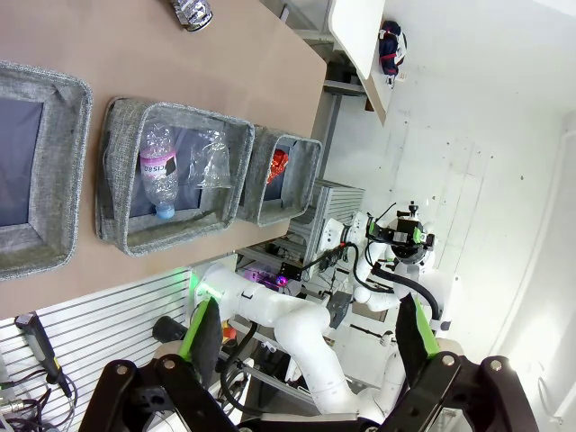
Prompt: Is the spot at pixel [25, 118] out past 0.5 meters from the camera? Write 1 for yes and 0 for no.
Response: 0

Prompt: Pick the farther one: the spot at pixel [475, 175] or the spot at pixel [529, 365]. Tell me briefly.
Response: the spot at pixel [475, 175]

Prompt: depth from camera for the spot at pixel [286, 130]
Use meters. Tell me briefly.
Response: It's about 0.90 meters away.

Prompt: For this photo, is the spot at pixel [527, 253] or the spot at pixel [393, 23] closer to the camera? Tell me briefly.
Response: That would be the spot at pixel [393, 23].

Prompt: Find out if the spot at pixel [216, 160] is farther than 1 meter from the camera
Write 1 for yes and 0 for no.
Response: 0

